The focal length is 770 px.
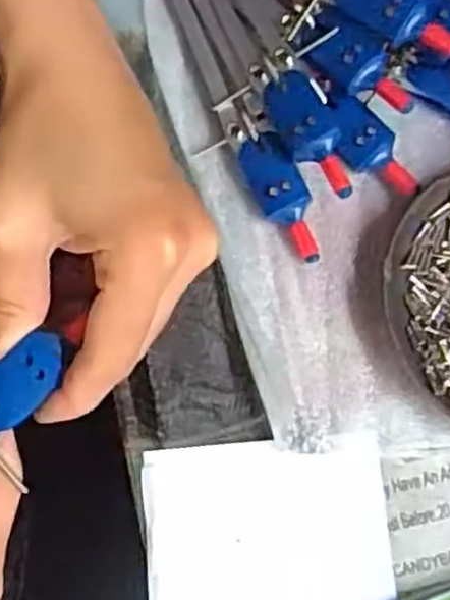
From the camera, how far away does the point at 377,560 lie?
300mm

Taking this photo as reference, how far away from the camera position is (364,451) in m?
0.309

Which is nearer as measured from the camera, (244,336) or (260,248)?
(244,336)

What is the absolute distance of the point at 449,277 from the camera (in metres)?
0.315

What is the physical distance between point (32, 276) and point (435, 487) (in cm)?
17.6

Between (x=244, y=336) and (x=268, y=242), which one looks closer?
(x=244, y=336)

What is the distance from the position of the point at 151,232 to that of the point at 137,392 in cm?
10.4

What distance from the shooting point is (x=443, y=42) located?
30.5 cm

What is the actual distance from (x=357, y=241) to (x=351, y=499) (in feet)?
0.352

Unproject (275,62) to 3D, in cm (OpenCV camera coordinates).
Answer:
(2.2, -10.0, 32.7)

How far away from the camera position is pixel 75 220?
0.785ft

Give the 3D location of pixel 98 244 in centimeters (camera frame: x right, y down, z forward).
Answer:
(-3.9, -1.7, 23.8)

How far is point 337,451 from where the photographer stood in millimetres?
308

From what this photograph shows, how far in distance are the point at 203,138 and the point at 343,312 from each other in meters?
0.099

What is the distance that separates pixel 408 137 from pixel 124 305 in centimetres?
16.4

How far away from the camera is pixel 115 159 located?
238 mm

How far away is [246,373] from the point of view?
305 mm

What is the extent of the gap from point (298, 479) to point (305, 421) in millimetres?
23

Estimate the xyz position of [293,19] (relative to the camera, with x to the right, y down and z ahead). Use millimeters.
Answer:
(30, -122, 335)

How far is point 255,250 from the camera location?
33.4cm
